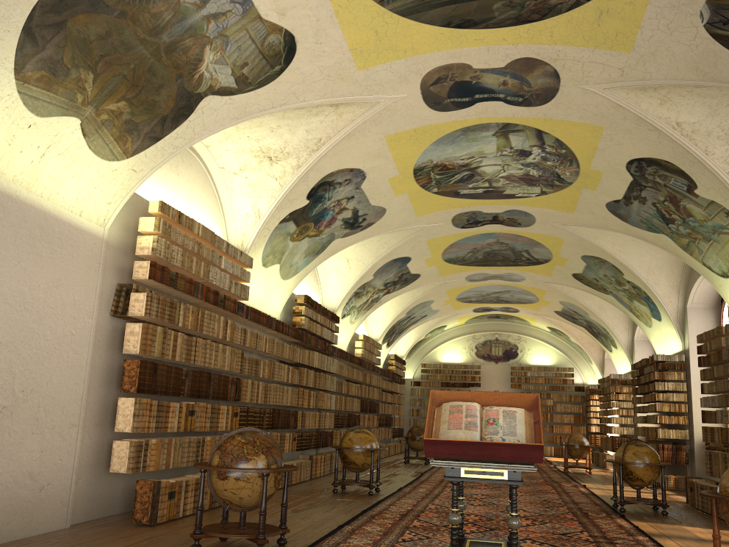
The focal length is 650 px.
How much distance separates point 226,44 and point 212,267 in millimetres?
4275

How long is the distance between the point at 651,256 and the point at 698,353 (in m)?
4.58

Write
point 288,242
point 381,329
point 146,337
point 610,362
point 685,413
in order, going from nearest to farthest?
point 146,337 → point 288,242 → point 685,413 → point 381,329 → point 610,362

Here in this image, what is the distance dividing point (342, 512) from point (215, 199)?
22.0ft

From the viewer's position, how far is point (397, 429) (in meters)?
33.3

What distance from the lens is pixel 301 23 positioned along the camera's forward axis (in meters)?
9.26

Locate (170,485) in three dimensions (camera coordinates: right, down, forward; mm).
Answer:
(-2829, 3097, 9489)

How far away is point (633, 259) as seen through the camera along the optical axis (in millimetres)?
19087

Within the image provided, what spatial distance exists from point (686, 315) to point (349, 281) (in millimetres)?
10289

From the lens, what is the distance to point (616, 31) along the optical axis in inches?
375

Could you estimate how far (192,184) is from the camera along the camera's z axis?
495 inches

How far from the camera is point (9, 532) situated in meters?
7.71

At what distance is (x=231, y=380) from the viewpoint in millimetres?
12750

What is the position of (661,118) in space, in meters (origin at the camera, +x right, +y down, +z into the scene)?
(5.19, -2.70, 11.38)

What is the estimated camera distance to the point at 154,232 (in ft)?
33.2

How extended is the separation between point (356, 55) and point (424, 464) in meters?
17.9

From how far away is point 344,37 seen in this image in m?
9.84

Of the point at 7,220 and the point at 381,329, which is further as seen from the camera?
the point at 381,329

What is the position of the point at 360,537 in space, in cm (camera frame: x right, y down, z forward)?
(-6, 359, 884)

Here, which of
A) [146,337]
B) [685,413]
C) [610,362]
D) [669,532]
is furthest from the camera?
[610,362]

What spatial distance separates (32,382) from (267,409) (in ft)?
23.0

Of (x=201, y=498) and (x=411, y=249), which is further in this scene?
(x=411, y=249)

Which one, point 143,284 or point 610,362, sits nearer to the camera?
point 143,284
